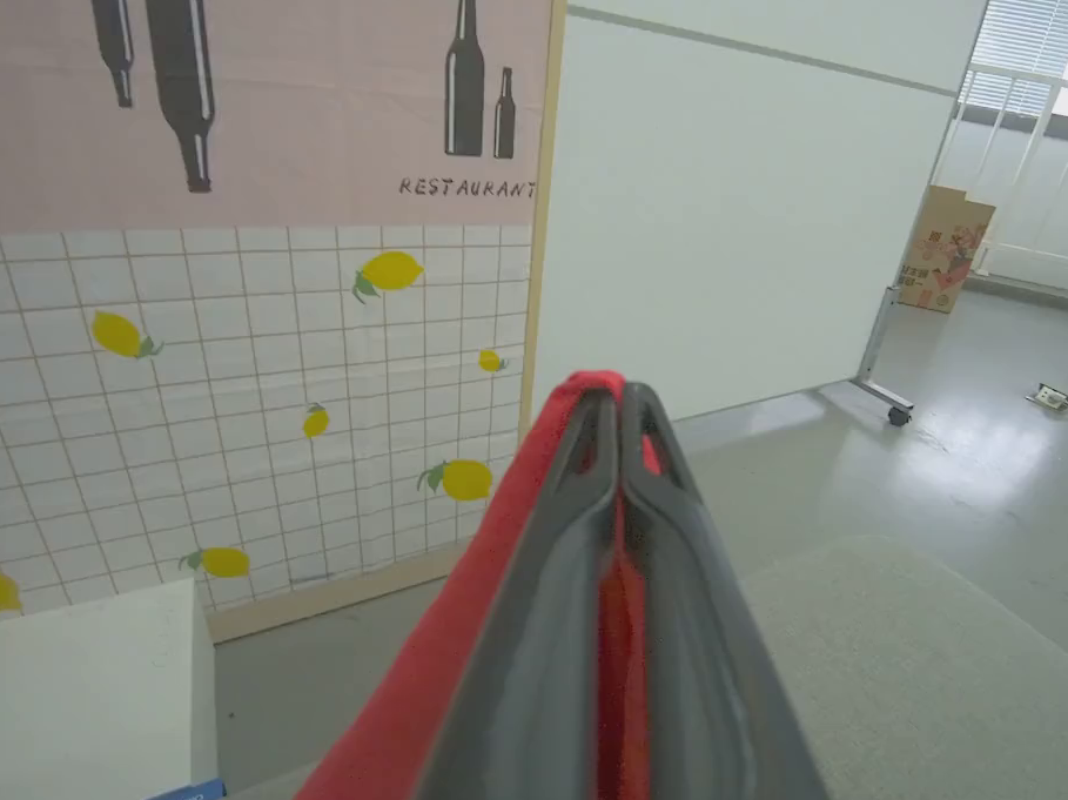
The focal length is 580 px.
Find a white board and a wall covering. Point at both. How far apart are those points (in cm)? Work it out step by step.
White board: at (741, 169), depth ≈ 117.0 cm
Wall covering: at (193, 152), depth ≈ 57.2 cm
Gap in the image plane ≈ 72.3 cm
Depth gap = 117.0 - 57.2 = 59.8 cm
Total distance = sqrt(gap in the image plane^2 + depth gap^2) = sqrt(72.3^2 + 59.8^2) = 93.8 cm
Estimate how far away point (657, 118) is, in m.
1.021
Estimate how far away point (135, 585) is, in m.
0.759
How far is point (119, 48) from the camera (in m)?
0.506
